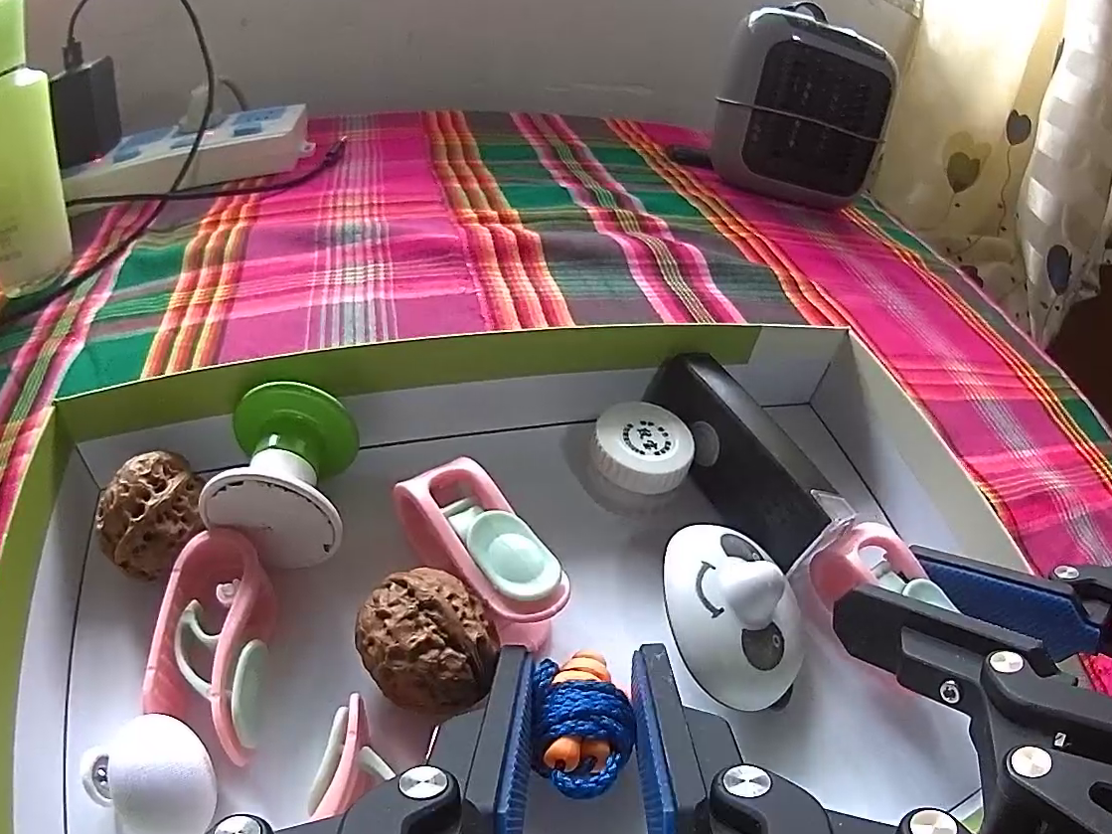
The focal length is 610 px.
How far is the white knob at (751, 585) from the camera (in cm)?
12.9
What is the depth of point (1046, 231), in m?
0.406
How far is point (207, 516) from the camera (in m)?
0.118
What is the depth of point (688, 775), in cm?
8.1
